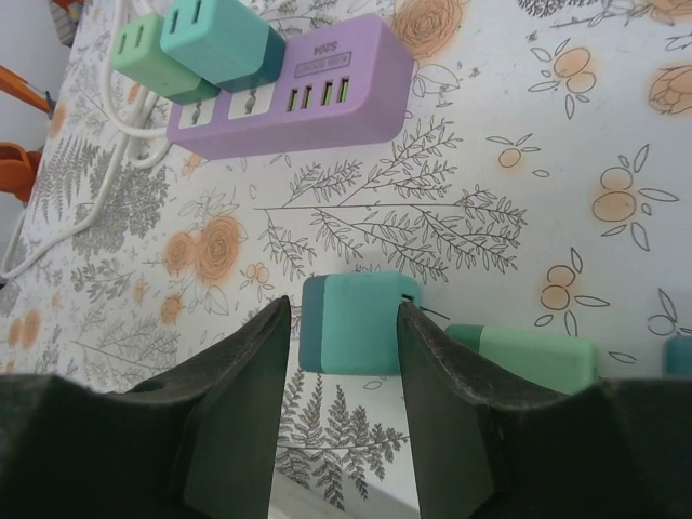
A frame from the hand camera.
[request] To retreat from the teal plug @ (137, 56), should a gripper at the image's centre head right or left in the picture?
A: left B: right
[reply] B
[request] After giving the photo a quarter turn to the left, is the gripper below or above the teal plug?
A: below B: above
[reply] B
